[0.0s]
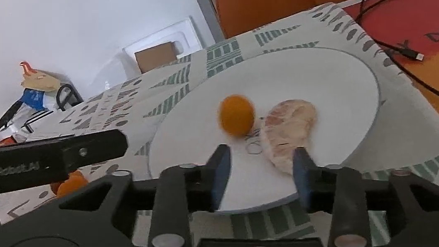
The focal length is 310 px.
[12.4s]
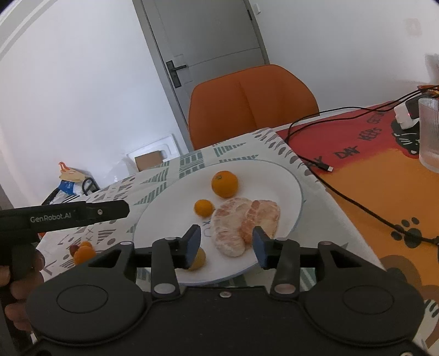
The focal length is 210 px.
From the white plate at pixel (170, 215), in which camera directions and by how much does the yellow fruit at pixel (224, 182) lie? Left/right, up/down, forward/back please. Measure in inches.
right: 3.0 inches / up: 1.8 inches / forward: 0.1 inches

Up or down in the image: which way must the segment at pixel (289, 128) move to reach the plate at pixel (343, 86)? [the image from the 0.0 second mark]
up

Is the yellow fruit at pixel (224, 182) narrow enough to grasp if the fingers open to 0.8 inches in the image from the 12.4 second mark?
no

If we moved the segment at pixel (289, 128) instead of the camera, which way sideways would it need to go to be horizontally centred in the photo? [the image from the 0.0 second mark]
left

